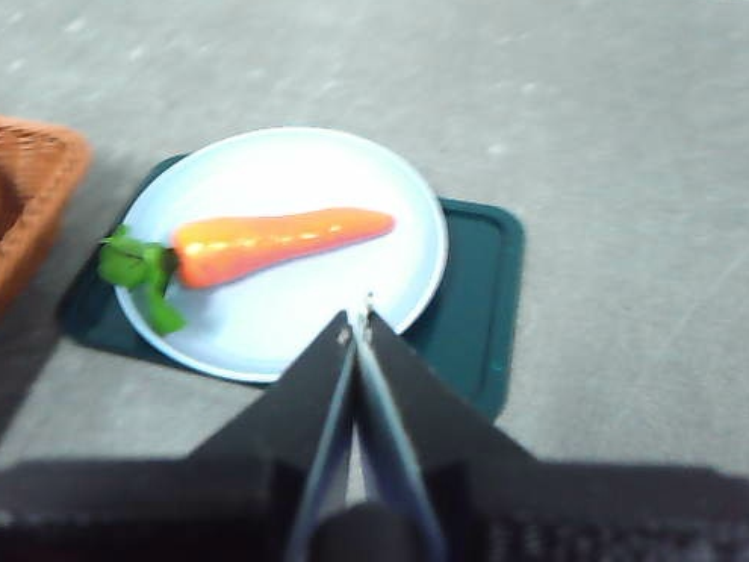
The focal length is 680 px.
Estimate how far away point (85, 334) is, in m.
0.403
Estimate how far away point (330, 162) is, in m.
0.478
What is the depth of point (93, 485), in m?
0.055
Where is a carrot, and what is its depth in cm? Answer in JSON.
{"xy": [220, 250], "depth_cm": 39.9}
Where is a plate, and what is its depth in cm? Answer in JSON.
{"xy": [250, 326], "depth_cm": 40.1}
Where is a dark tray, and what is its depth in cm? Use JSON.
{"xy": [462, 334], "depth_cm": 39.7}
